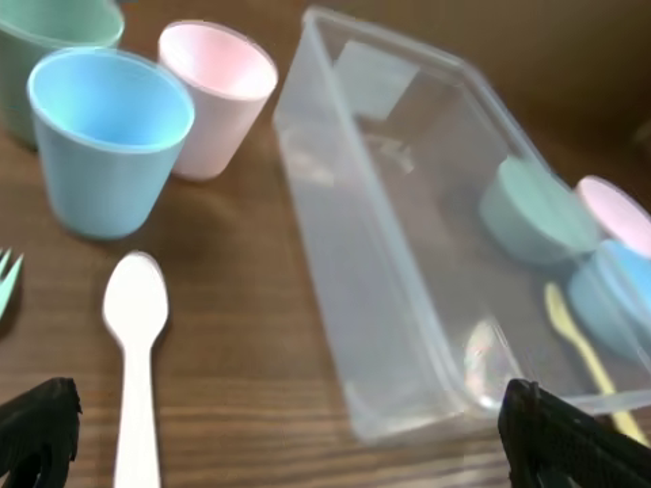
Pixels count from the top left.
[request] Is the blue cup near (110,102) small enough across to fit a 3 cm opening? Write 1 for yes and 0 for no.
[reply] 0
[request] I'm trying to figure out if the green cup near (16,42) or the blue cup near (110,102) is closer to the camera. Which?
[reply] the green cup
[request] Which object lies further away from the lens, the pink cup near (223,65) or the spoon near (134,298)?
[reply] the pink cup
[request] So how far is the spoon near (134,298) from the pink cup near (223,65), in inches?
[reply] 6.9 in
